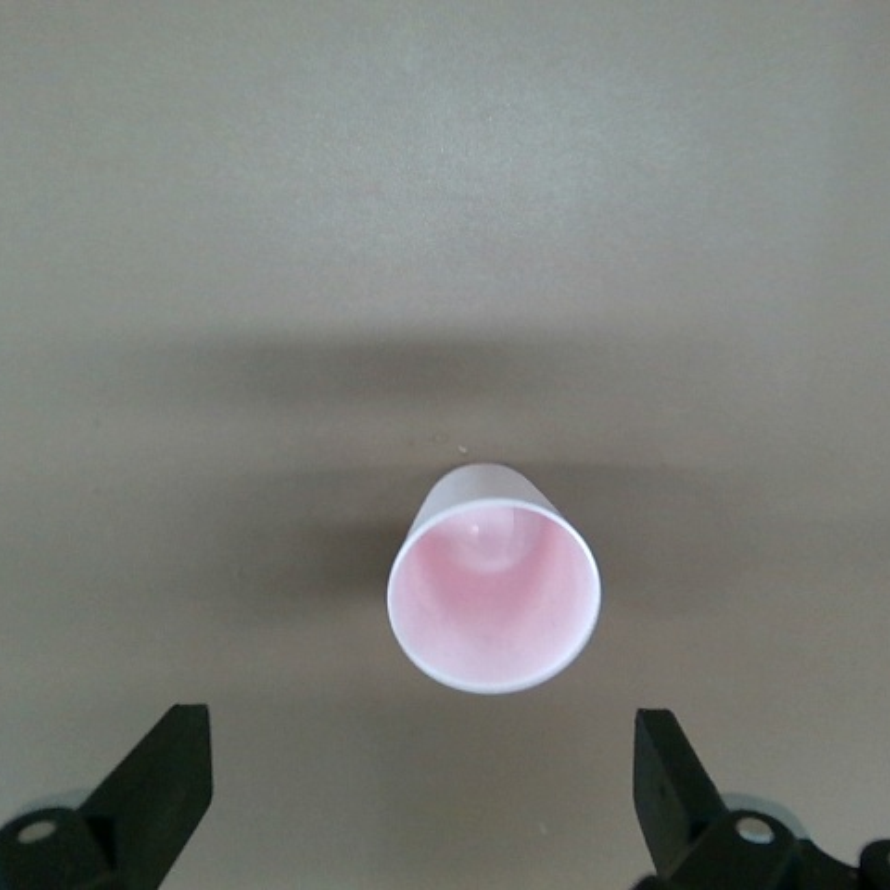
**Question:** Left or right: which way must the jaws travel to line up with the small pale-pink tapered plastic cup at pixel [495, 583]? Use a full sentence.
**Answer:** Relative to the gripper, the small pale-pink tapered plastic cup at pixel [495, 583] is on the right.

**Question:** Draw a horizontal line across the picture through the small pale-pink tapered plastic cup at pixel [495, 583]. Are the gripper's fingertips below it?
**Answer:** Yep.

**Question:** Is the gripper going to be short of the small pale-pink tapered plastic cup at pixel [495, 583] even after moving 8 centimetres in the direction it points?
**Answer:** Yep

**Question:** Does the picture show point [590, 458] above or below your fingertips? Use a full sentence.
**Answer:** Point [590, 458] appears above the fingertips in the picture.

